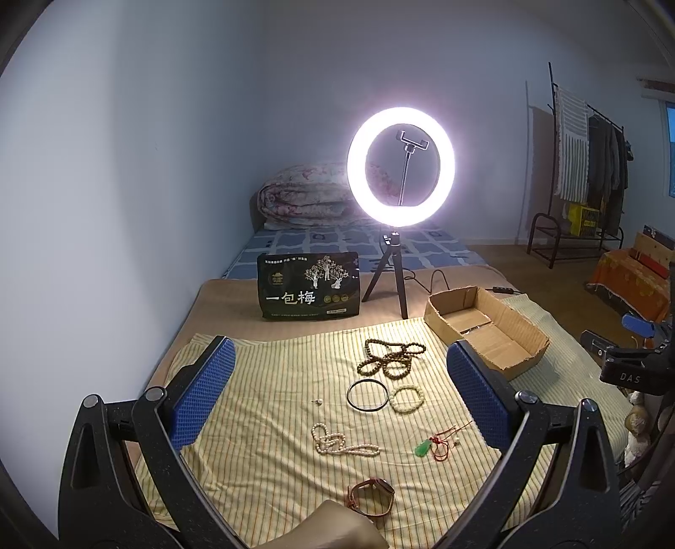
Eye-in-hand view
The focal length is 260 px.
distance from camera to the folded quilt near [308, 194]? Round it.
129 centimetres
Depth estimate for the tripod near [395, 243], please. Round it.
59 centimetres
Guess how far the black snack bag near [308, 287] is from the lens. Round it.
59 centimetres
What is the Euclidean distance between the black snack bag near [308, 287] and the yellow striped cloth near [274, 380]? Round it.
23 centimetres
